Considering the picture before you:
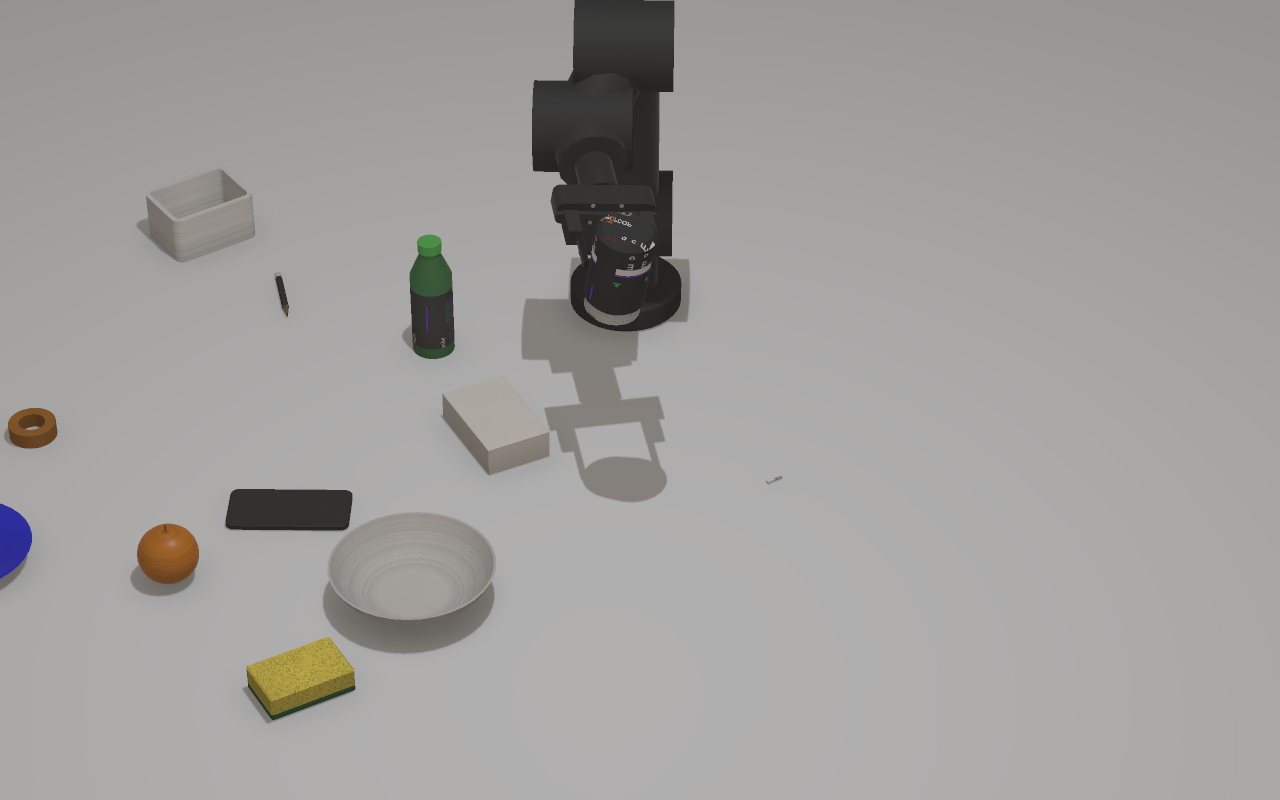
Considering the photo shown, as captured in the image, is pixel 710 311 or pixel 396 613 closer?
pixel 396 613

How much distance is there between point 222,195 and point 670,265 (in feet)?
2.068

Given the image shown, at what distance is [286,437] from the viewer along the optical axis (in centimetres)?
384.7

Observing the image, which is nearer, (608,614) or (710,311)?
(608,614)

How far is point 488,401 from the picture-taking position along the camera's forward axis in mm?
3843

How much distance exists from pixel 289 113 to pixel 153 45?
0.287 meters

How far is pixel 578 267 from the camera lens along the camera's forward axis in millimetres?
4083

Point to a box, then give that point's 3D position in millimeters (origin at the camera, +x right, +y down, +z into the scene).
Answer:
[496, 425], at (-174, 31, 3804)

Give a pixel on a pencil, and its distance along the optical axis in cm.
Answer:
[282, 292], 408.2 cm

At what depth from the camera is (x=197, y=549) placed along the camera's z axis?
3610 millimetres

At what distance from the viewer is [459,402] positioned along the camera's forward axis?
12.603 feet

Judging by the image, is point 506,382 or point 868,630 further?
point 506,382

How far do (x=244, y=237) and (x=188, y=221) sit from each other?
3.81 inches

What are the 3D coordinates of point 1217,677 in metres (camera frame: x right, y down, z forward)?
(0.643, 0.309, 3.499)

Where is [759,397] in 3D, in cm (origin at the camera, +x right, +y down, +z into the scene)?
(14.9, -0.3, 391.6)

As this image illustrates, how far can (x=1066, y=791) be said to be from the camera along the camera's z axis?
3352mm

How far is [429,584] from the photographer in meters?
3.617

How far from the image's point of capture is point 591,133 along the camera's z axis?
12.071ft

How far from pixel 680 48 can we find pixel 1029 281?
751 millimetres
